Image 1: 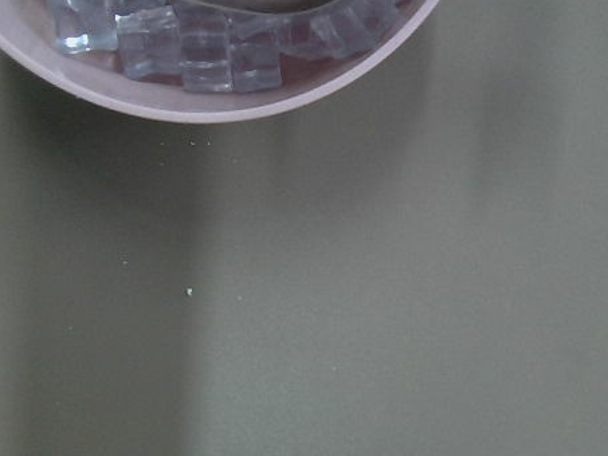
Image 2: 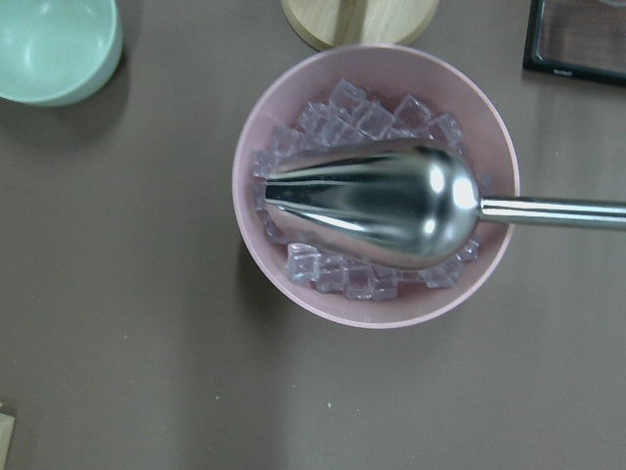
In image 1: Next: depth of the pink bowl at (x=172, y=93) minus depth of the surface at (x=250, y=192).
Close to -5.7 centimeters.

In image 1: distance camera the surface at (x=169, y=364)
The surface at (x=169, y=364) sits about 32.2 centimeters away.

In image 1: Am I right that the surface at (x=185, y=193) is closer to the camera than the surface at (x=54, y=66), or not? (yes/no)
no

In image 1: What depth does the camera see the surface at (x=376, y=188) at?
Depth: 31.2 centimeters.

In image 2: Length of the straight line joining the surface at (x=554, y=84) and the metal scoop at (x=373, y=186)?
approx 24.2 centimeters

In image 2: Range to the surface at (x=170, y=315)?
I'd estimate 40.3 centimeters.

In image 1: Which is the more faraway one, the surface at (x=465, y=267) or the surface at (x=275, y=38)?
It would be the surface at (x=465, y=267).

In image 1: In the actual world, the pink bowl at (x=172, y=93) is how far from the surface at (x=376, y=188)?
Roughly 11.1 centimeters.

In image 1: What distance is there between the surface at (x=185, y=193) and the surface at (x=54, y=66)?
10.2 centimeters

